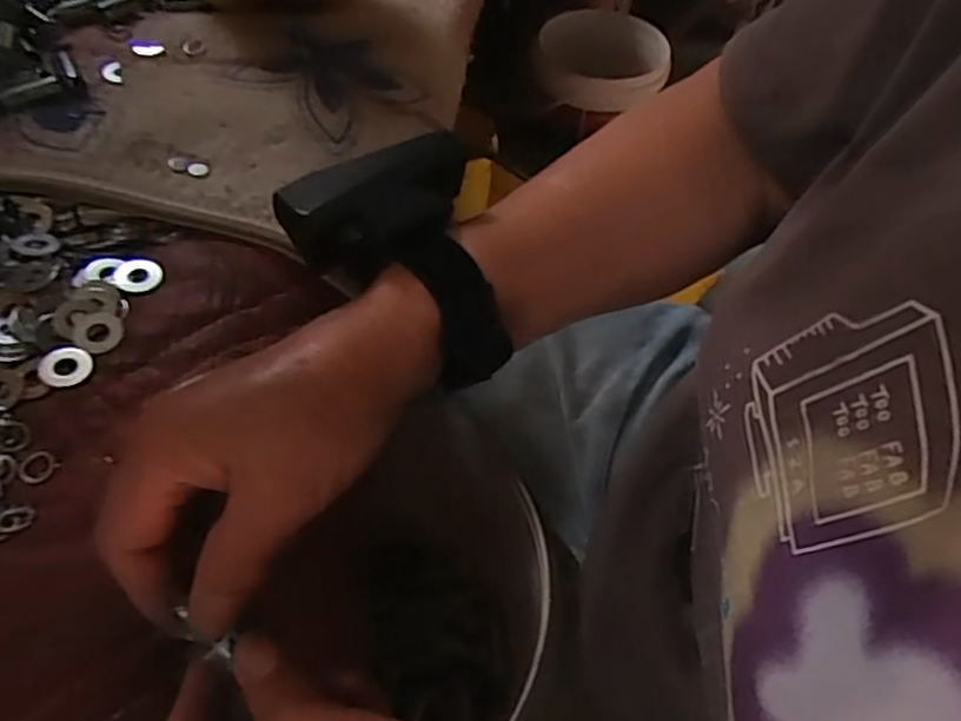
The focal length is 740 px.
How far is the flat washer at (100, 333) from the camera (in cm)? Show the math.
Edge pixels: (71, 332), (124, 332)
Actual span ~ 2.5 cm
Span in the image = 124 - 71 = 53 px
Distance = focal length * actual span / span in the image = 740 * 2.5 / 53 = 34.9 cm
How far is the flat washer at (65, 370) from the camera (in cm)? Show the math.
Edge pixels: (37, 367), (93, 367)
Actual span ~ 2.6 cm
Span in the image = 93 - 37 = 56 px
Distance = focal length * actual span / span in the image = 740 * 2.6 / 56 = 34.4 cm
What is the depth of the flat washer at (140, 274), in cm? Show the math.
Edge pixels: (110, 277), (164, 277)
Actual span ~ 2.7 cm
Span in the image = 164 - 110 = 54 px
Distance = focal length * actual span / span in the image = 740 * 2.7 / 54 = 37.0 cm
